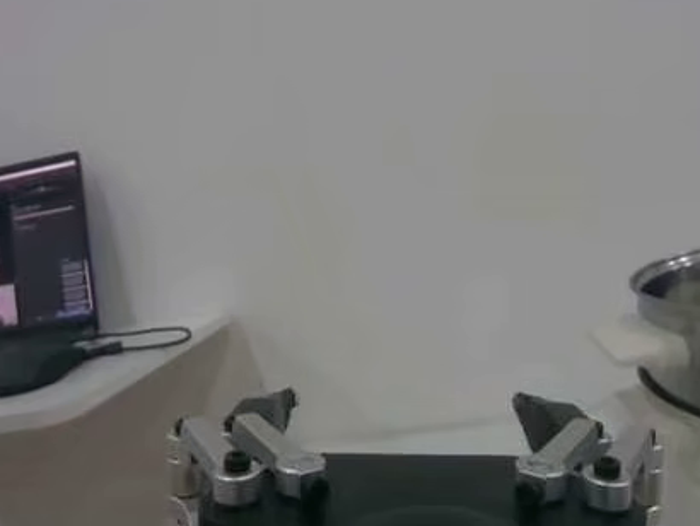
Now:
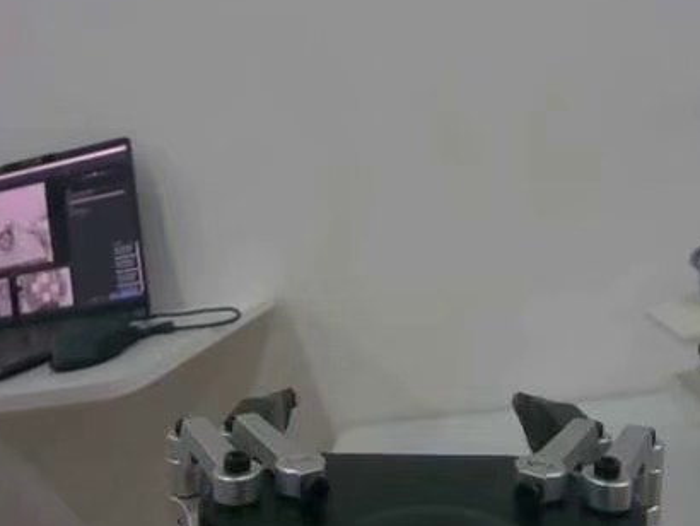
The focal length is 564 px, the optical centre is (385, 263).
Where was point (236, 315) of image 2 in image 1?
[187, 334]
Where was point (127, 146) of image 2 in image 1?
[76, 160]
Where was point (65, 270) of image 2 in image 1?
[9, 288]
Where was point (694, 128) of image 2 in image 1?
[638, 151]
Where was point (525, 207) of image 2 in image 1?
[477, 226]
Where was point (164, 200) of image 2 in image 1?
[115, 216]
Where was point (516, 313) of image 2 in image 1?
[470, 330]
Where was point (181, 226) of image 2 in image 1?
[133, 242]
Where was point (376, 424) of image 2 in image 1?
[331, 442]
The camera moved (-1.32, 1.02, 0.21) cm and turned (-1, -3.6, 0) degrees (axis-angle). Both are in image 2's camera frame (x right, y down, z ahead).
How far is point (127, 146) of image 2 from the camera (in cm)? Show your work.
Match in image 1: (76, 160)
Lens distortion: small
Corrected for the turn = (76, 160) rotated by (1, 3.6, 0) degrees = (120, 153)
Shift in x = 120 - 127 = -7 px, too small to triangulate
Depth by eye ≈ 80.9 cm
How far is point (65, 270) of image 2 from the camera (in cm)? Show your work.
Match in image 1: (9, 288)
Lens distortion: small
Corrected for the turn = (9, 288) rotated by (1, 3.6, 0) degrees = (58, 277)
Shift in x = 58 - 65 = -7 px, too small to triangulate
Depth by eye ≈ 83.2 cm
